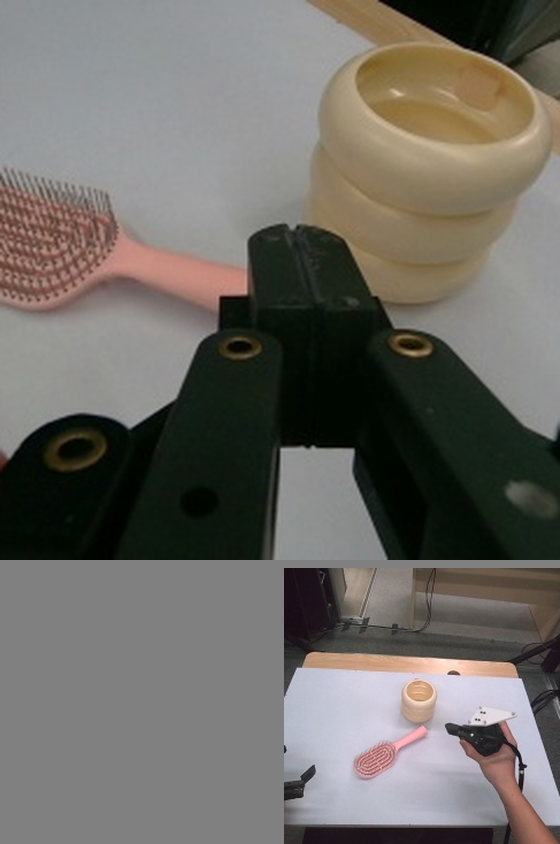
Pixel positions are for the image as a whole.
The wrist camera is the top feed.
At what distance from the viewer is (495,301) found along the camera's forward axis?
0.921ft

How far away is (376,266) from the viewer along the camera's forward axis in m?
0.249

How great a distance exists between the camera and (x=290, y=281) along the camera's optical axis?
9.0cm

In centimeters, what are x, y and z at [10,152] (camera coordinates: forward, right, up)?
(32.2, -17.6, 8.3)

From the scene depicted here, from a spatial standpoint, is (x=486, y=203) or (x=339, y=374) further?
(x=486, y=203)

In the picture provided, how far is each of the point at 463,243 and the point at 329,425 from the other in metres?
0.168

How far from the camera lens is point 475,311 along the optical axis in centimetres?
27.6

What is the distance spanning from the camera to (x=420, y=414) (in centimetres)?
6.2

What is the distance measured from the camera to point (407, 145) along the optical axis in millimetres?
200

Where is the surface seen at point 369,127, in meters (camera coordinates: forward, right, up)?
(0.208, 0.036, 0.062)

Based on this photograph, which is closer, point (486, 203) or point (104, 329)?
point (486, 203)

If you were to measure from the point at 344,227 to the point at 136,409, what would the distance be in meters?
0.127

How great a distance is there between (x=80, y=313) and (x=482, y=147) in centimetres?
19.9

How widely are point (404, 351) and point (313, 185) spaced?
0.192 metres

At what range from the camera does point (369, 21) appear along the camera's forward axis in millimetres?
508

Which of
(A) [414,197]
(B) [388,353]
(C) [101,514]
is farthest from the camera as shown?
(A) [414,197]

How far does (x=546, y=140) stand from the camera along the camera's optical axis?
0.697 feet
